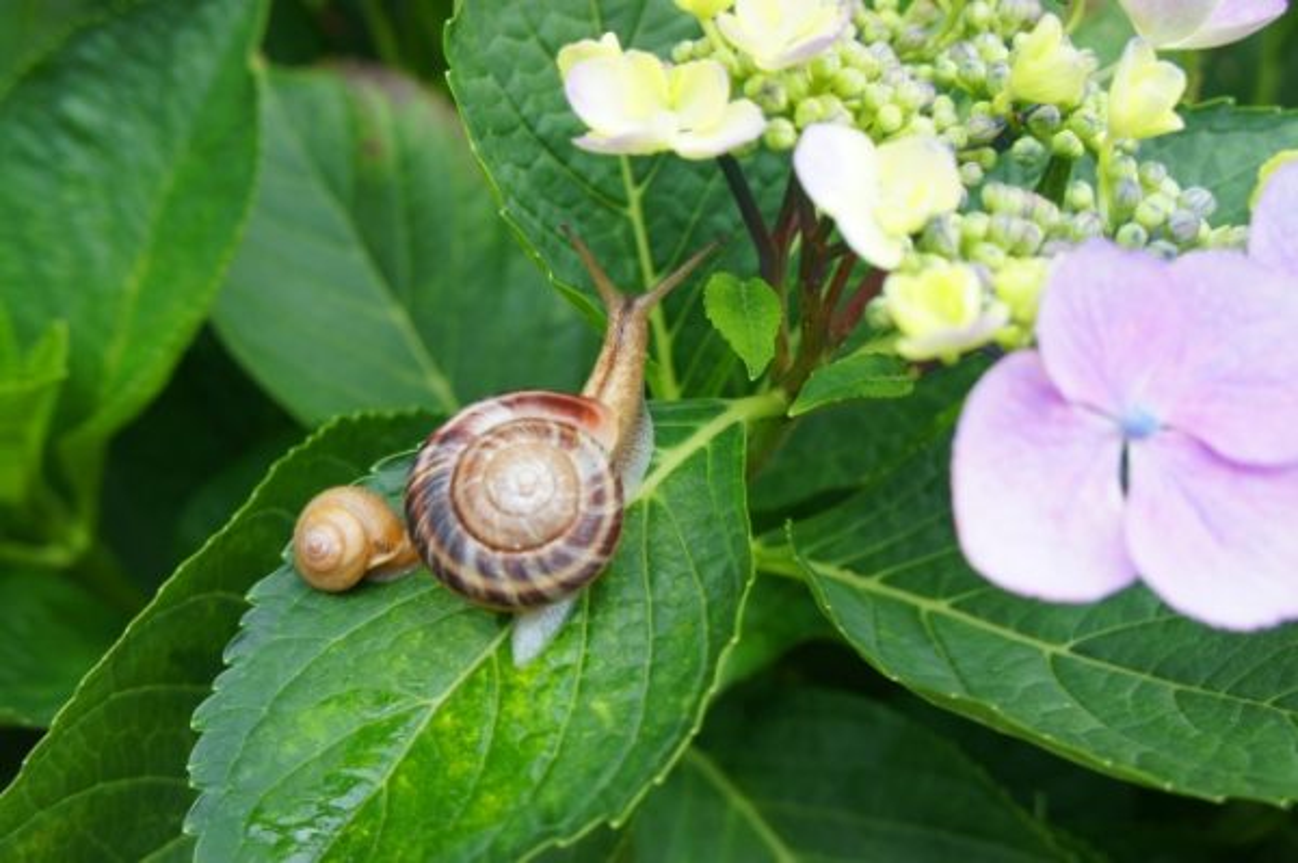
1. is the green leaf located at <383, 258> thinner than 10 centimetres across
Yes
